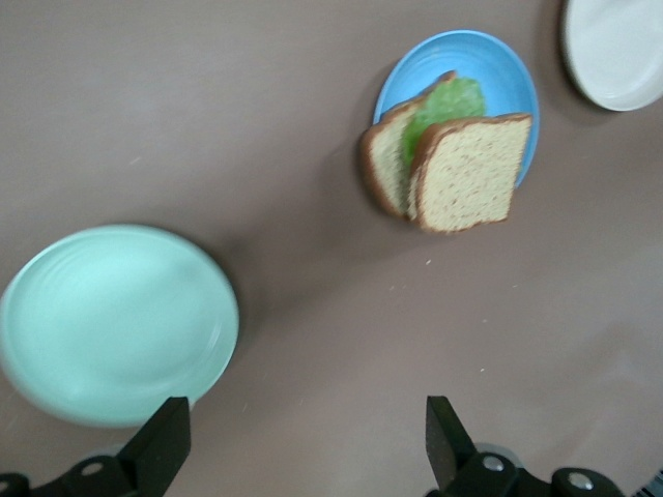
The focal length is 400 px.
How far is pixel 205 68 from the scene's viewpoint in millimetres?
361

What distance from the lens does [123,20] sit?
13.12 inches

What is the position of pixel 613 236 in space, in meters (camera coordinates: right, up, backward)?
(0.398, 0.023, -0.567)

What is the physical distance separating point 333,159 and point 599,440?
673 mm

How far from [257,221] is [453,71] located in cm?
25.0

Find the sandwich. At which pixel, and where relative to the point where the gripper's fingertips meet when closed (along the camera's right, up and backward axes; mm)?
[466,171], offset (135, 140, -216)

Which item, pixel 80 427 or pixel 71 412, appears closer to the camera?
pixel 71 412

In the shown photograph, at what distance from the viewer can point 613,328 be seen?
61.9 cm

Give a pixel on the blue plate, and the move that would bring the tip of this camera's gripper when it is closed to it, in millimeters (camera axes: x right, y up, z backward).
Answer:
(497, 62), offset (188, 269, -269)

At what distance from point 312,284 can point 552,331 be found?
376mm

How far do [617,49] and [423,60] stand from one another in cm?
26.0

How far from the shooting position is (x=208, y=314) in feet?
1.34

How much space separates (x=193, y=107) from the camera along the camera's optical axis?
366mm

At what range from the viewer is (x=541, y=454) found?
64.6 centimetres

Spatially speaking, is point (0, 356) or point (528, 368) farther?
point (528, 368)

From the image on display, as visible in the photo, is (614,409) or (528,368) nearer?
(528,368)

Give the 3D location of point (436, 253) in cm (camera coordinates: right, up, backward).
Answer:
(12.4, 0.0, -48.7)

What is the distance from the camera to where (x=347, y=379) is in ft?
1.62

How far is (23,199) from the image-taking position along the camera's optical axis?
0.34 metres
